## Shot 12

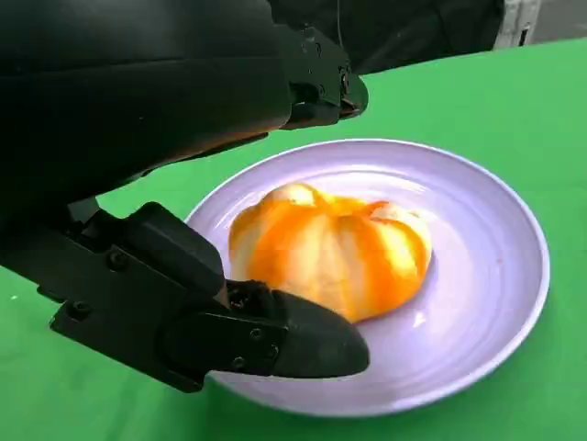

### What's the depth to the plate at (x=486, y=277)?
About 18.8 centimetres.

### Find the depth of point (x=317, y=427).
Point (x=317, y=427) sits about 15.1 centimetres away.

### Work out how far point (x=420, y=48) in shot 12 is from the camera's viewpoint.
Maybe 77.2 centimetres.

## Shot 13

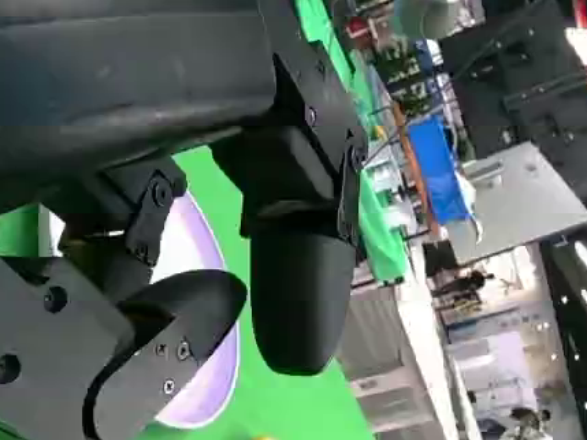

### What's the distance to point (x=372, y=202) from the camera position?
I'd say 115.1 centimetres.

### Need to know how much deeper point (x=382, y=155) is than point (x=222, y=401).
Approximately 82.3 centimetres.

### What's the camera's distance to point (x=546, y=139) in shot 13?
Roughly 245.3 centimetres.

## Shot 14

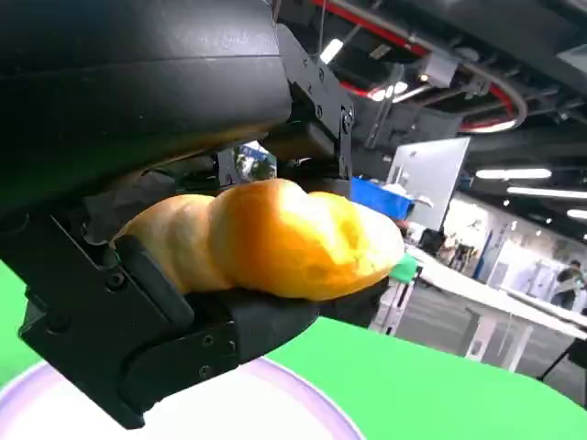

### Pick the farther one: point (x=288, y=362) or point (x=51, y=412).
point (x=288, y=362)

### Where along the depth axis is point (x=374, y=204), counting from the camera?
Looks like 110.1 centimetres.

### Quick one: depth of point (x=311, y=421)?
Around 24.5 centimetres.

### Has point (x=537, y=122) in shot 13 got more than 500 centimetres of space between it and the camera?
Nope.

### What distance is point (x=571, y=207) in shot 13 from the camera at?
I'd estimate 150.5 centimetres.

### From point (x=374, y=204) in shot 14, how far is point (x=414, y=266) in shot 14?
Roughly 22.4 centimetres in a straight line.

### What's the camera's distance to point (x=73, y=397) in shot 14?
It's roughly 19.8 centimetres from the lens.

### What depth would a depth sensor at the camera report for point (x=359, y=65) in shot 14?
552.7 centimetres, roughly.

